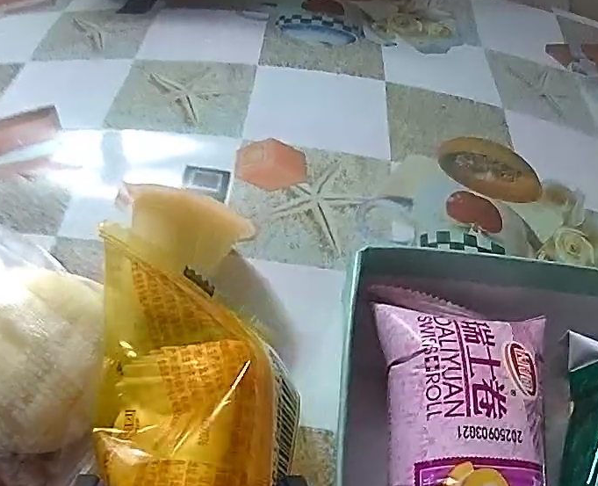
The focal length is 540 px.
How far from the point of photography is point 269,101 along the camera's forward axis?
260 millimetres

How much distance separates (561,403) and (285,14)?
26.1 cm

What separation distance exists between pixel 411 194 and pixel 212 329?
13.7 cm

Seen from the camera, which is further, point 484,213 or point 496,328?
point 484,213

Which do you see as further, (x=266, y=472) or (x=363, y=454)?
(x=363, y=454)

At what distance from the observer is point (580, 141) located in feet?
0.901

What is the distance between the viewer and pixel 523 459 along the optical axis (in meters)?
0.127

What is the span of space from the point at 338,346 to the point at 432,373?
4.7 cm

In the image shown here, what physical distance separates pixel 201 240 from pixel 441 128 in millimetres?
149

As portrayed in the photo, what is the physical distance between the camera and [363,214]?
8.73 inches

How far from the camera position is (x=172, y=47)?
0.285 meters

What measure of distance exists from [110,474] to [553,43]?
1.214 ft

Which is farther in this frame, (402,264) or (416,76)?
(416,76)

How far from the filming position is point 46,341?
0.138m

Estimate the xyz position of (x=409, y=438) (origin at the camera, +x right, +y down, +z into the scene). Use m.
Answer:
(0.032, 0.051, 0.139)

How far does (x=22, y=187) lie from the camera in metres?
0.217

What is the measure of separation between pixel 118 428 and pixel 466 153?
208mm

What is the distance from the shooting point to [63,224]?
0.677 feet

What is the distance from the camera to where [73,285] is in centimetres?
15.4

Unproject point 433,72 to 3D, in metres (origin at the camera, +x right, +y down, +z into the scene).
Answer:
(0.079, -0.098, 0.291)

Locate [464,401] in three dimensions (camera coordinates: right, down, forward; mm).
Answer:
(46, 40, 137)

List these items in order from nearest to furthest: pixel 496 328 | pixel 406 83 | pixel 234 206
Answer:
pixel 496 328 → pixel 234 206 → pixel 406 83

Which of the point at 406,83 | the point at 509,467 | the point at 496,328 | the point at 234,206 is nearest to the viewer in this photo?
the point at 509,467
